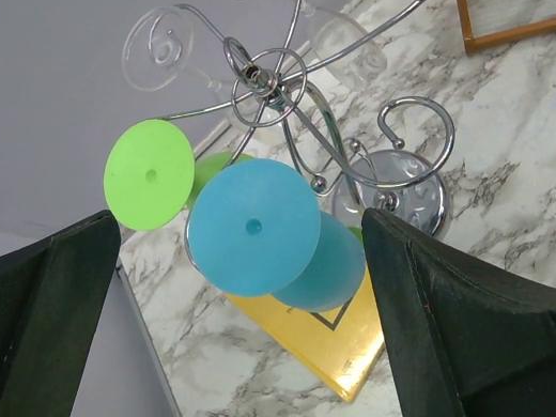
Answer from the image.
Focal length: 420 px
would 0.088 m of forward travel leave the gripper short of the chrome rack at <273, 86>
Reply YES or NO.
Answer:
YES
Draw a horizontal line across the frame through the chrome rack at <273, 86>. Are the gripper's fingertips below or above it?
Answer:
below
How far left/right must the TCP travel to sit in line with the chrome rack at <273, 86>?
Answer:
right: 0.016 m
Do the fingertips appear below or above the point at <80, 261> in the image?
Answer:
above
